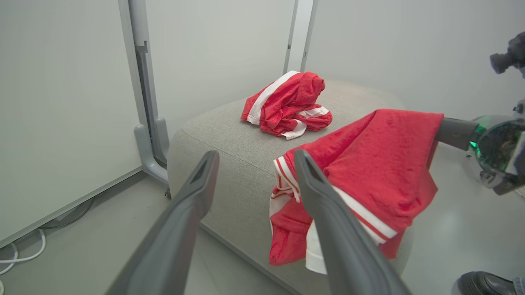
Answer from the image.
Q1. Tell me how wide the clothing at <283, 110> is.
a) 10.3 centimetres
b) 17.6 centimetres
c) 30.0 centimetres
A1. b

